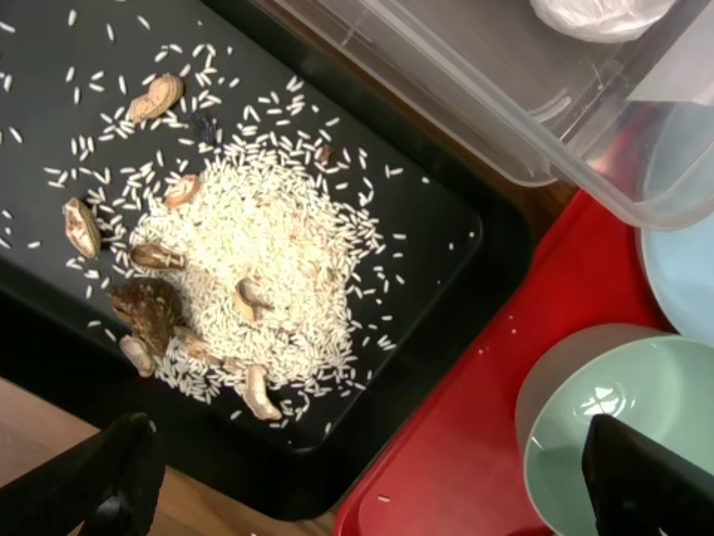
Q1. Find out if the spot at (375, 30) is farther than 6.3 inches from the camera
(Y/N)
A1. Y

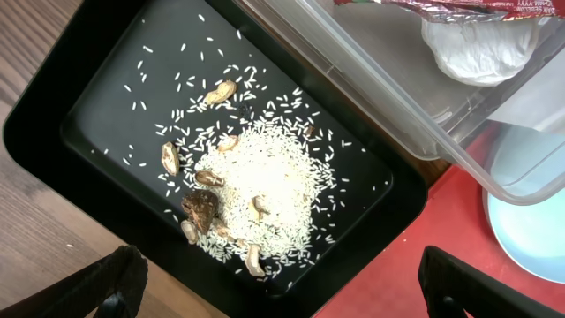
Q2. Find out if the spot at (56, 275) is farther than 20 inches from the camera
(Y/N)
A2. N

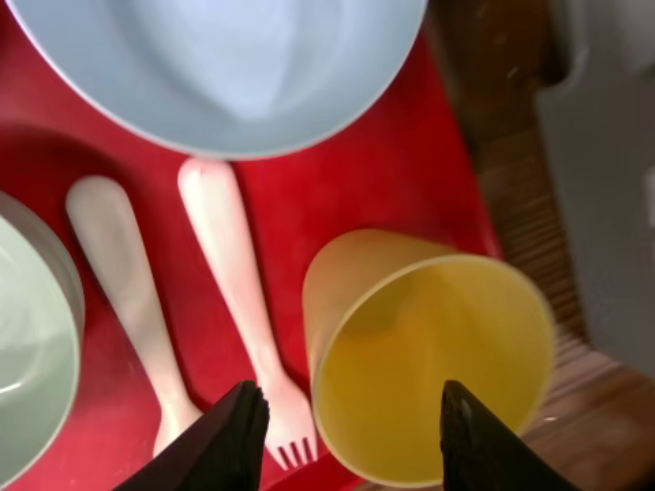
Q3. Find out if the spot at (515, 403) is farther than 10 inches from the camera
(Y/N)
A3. N

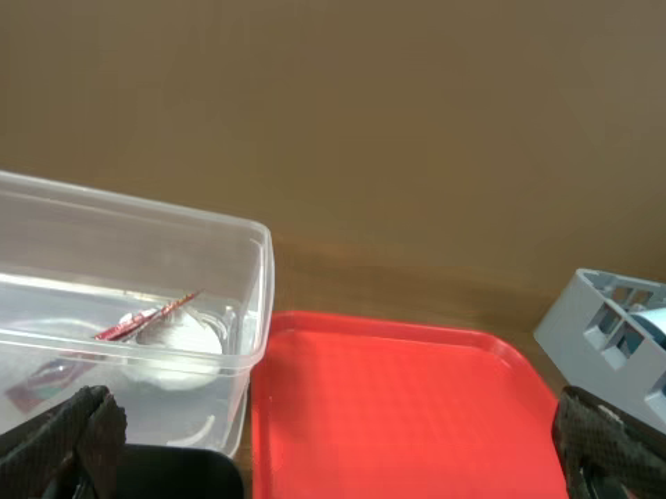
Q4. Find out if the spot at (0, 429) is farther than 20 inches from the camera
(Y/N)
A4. N

